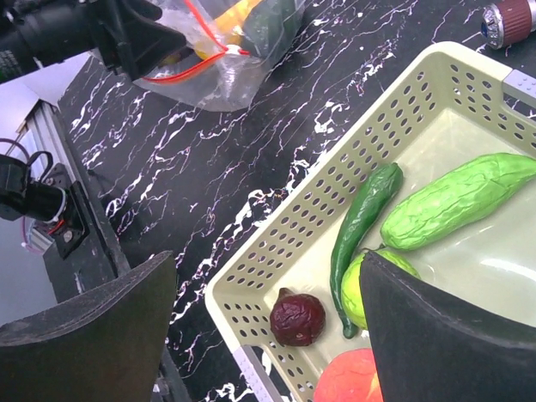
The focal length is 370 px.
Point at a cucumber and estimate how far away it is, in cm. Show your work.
Pixel: (457, 201)
Edge pixels: (450, 171), (476, 221)
Size in the image = sqrt((476 - 450)^2 + (221 - 171)^2) = 56 px
Actual size ≈ 4.3 cm
Distance = focal length * actual size / size in the image = 370 * 4.3 / 56 = 28.4 cm
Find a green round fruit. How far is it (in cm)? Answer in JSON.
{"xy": [350, 278], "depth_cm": 29.4}
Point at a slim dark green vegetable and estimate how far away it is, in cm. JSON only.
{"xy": [379, 189], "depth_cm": 33.4}
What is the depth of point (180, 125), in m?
0.554
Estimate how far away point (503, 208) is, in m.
0.303
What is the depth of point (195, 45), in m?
0.429
